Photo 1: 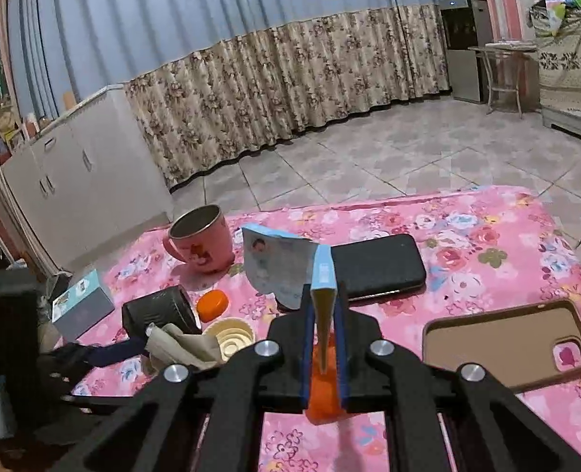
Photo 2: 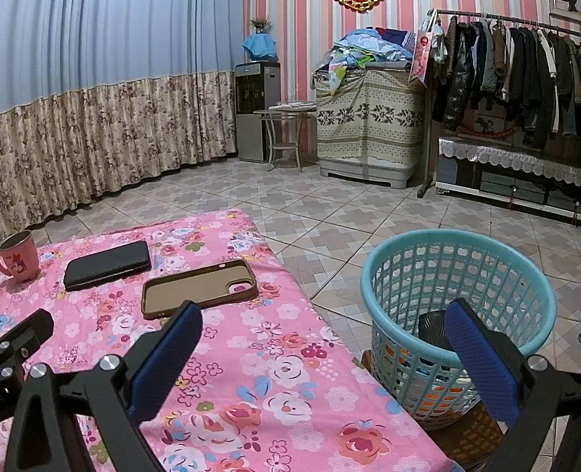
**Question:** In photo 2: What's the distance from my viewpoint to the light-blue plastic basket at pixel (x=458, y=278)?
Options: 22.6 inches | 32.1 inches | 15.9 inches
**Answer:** 15.9 inches

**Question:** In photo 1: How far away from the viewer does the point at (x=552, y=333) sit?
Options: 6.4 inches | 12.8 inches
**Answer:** 6.4 inches

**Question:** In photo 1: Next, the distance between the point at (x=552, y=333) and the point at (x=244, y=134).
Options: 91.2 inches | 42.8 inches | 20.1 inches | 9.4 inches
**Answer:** 91.2 inches

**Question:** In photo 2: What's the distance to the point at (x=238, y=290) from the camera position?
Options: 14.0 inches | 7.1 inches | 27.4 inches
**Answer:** 14.0 inches

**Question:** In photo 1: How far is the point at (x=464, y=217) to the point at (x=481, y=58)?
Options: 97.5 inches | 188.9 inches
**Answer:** 97.5 inches

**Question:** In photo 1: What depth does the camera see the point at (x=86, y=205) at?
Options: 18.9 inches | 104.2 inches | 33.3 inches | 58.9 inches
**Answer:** 58.9 inches

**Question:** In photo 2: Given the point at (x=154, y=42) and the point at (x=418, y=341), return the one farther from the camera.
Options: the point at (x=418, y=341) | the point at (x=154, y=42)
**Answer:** the point at (x=154, y=42)

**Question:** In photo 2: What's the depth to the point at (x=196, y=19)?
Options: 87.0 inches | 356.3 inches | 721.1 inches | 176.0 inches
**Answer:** 87.0 inches

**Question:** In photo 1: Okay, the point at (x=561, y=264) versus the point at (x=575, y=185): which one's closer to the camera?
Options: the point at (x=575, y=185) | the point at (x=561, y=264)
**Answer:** the point at (x=561, y=264)

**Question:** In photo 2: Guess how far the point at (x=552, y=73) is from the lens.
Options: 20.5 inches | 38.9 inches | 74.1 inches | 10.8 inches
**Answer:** 38.9 inches

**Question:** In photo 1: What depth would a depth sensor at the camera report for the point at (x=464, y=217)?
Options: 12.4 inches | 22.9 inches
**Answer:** 12.4 inches

